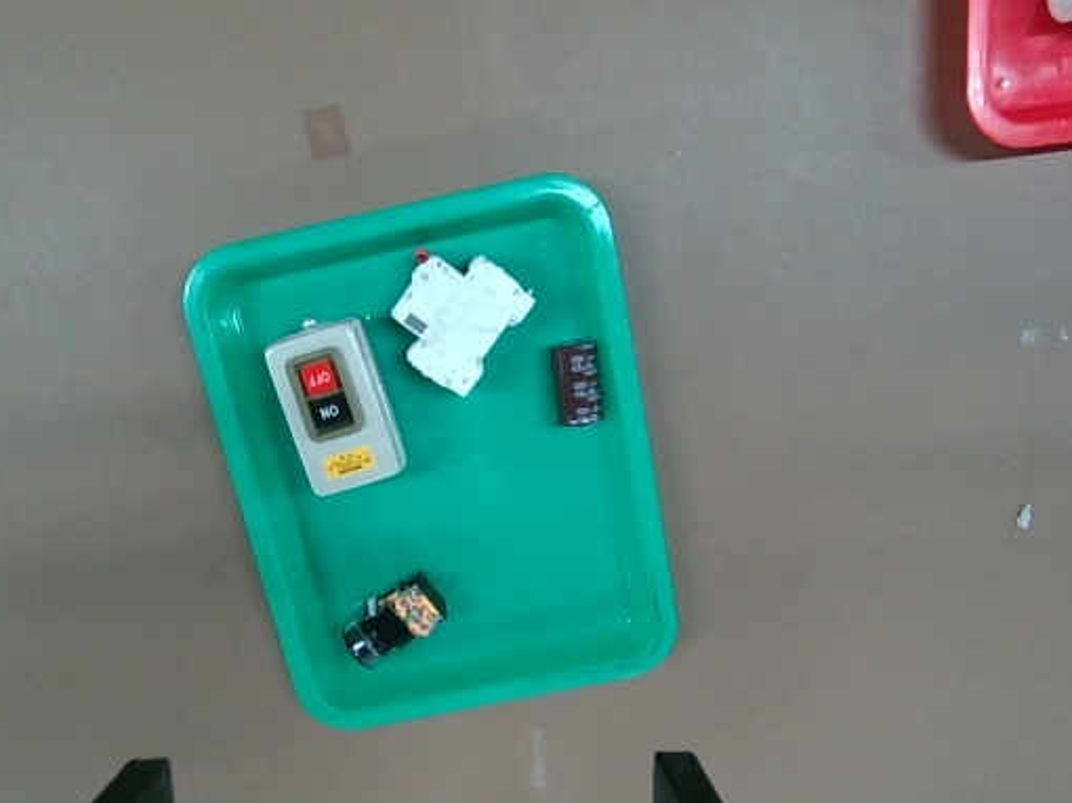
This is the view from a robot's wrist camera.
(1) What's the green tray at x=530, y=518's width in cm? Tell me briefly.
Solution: Somewhere near 26.2 cm.
